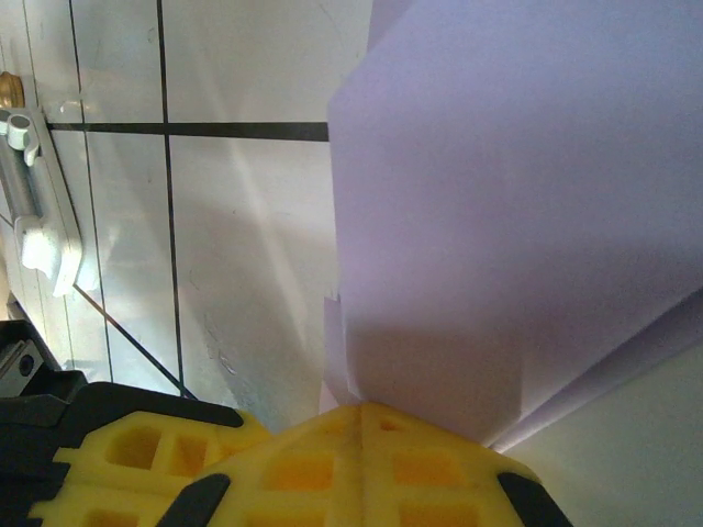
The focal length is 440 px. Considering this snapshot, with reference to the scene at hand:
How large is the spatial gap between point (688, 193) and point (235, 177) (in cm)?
10.2

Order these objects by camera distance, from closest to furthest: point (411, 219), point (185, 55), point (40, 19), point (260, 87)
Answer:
point (411, 219) → point (260, 87) → point (185, 55) → point (40, 19)

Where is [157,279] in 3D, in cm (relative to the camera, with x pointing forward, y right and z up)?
(17.6, -7.9, -0.5)

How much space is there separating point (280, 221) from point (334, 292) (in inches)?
0.96

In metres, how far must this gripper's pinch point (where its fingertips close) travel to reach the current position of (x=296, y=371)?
0.028

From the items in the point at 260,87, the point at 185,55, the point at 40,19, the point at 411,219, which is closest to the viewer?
the point at 411,219

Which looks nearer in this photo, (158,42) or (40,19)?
(158,42)

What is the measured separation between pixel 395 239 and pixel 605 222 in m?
0.035

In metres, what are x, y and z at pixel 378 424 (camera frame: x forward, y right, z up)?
(0.080, 0.005, -0.029)

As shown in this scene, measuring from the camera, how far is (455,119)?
2.64 inches

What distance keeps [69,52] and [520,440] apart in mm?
258

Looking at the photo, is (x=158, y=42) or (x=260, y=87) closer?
(x=260, y=87)

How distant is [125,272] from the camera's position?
20.3 centimetres

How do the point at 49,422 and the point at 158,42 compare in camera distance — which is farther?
the point at 158,42

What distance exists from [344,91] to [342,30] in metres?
0.012

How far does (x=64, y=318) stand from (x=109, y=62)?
231 mm

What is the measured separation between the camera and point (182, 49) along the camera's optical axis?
131 mm

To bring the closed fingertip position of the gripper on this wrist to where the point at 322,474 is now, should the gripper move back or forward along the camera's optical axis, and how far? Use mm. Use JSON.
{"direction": "back", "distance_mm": 22}

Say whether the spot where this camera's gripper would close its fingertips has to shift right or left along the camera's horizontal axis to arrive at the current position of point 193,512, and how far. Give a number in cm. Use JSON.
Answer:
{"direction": "left", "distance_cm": 2.3}

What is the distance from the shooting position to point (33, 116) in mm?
262

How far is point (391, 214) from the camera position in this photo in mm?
80

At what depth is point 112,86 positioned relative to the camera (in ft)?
0.583

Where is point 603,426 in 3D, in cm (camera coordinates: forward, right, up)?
(6.1, 3.6, -2.3)

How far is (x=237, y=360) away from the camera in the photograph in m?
0.137

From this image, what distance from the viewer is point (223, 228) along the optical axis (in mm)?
130

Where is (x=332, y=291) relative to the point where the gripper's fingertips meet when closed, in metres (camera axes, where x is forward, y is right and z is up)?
(0.006, -0.006, 0.029)

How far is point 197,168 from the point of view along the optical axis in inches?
5.35
